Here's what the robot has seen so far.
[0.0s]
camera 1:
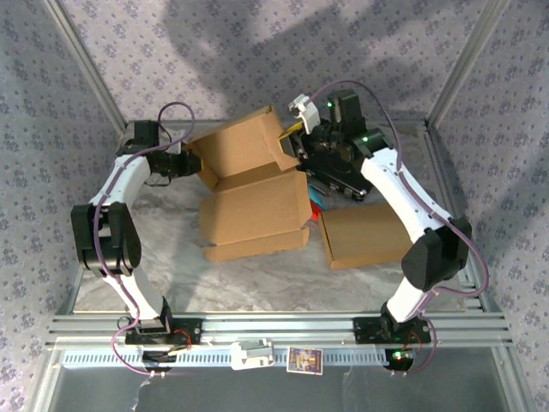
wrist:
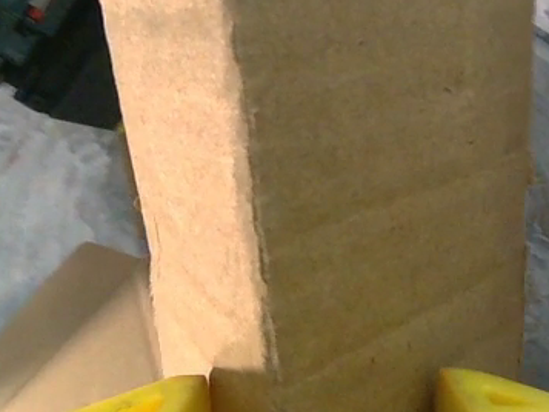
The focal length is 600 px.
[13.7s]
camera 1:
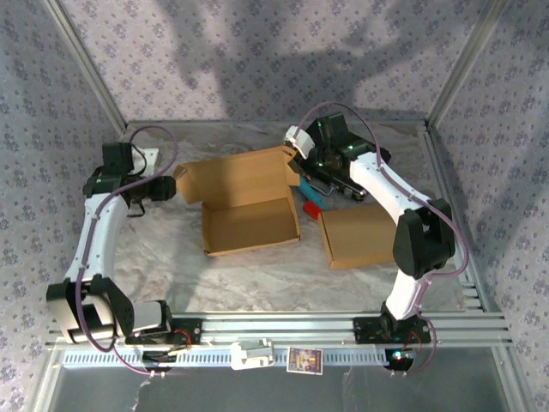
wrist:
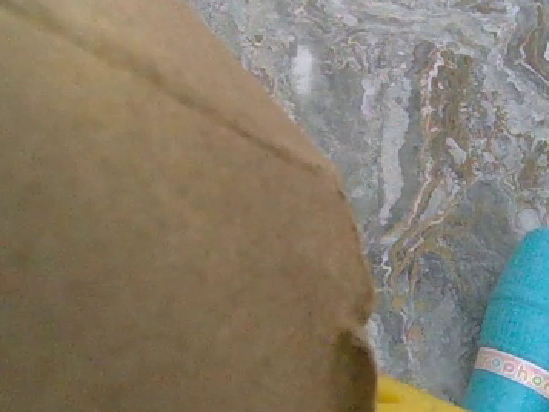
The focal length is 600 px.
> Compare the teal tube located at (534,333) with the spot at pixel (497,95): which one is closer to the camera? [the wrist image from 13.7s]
teal tube located at (534,333)
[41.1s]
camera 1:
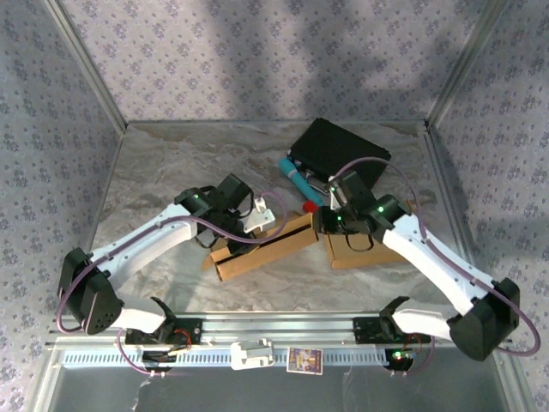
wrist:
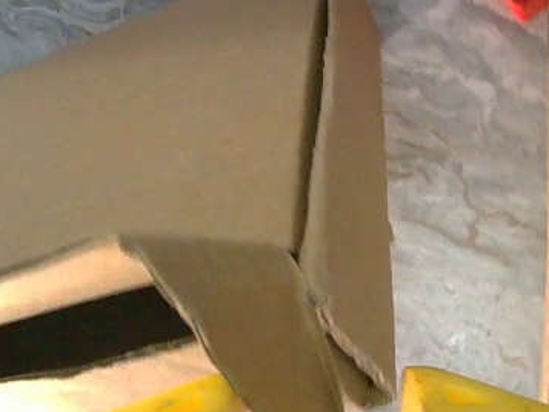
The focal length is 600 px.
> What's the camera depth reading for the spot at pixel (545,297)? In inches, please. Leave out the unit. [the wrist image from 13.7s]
9.6
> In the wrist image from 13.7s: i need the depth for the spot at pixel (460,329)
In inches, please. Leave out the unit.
11.1
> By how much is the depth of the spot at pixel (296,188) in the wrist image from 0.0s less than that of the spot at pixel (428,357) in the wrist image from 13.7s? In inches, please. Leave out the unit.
8.1
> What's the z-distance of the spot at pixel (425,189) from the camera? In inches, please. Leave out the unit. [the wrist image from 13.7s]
12.1
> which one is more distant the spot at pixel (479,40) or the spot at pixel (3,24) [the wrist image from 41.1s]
spot at pixel (3,24)
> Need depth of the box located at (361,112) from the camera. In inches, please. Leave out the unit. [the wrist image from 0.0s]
3.0
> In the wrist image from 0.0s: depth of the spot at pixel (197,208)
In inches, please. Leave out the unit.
3.3
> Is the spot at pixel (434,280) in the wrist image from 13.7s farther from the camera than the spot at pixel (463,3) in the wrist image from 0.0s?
Yes
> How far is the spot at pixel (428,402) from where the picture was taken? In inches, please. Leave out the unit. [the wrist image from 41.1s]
3.1
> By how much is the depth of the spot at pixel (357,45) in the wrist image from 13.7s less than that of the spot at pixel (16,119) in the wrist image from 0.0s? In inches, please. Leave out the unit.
11.2
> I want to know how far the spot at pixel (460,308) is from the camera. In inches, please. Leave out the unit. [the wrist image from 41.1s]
9.7
